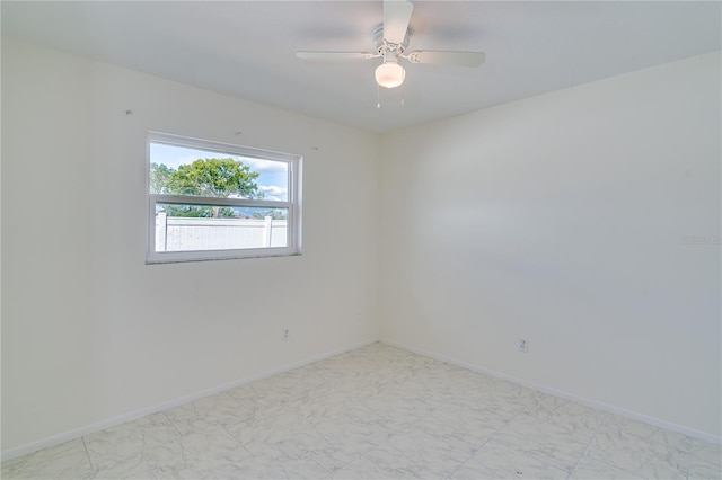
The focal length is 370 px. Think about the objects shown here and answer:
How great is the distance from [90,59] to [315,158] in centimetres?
187

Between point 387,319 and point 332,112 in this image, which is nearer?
point 332,112

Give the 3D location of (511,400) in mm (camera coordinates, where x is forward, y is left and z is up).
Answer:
(2877, -1182, -1262)

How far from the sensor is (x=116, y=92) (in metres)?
2.49

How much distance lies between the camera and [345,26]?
6.59ft

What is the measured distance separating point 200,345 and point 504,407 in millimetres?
2403

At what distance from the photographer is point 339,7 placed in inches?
72.1

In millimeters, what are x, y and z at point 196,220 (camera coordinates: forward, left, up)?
(2977, 1333, 160)

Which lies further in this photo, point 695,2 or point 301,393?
point 301,393

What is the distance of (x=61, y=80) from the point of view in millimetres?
2291

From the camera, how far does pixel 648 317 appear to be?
256 centimetres

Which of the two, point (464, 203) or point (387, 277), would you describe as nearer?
point (464, 203)

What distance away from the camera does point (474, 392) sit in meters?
3.01

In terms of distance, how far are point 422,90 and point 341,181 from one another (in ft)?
4.44

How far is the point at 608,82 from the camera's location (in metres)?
2.67

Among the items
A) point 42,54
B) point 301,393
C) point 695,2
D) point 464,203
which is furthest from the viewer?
point 464,203

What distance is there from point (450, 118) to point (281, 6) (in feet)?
7.25

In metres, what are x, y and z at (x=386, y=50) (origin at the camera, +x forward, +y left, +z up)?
(1.90, -0.13, 0.99)

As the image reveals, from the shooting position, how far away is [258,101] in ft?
10.4

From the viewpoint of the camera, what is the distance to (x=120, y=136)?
2.51m

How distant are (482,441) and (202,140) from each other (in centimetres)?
297

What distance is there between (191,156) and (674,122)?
11.4 feet

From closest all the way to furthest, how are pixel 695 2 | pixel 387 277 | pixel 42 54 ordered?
pixel 695 2 < pixel 42 54 < pixel 387 277
